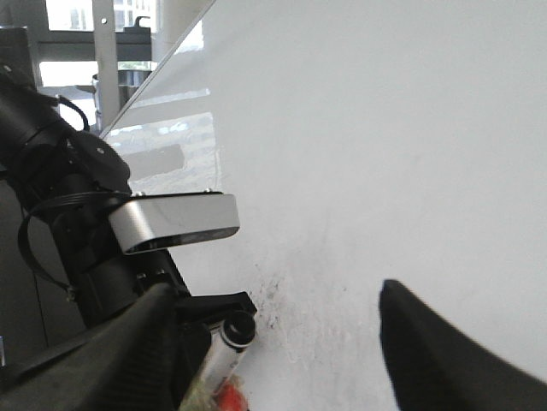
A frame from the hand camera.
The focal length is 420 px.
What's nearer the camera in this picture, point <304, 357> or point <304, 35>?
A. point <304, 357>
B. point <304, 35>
A. point <304, 357>
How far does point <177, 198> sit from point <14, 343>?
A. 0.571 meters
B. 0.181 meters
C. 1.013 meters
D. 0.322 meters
C. 1.013 meters
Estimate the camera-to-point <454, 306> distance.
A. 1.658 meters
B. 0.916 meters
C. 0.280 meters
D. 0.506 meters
C. 0.280 meters
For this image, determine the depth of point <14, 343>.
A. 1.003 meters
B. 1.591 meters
A. 1.003 meters
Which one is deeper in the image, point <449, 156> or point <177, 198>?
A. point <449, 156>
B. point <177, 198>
A. point <449, 156>
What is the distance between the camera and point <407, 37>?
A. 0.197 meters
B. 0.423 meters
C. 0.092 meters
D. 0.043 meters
B. 0.423 meters
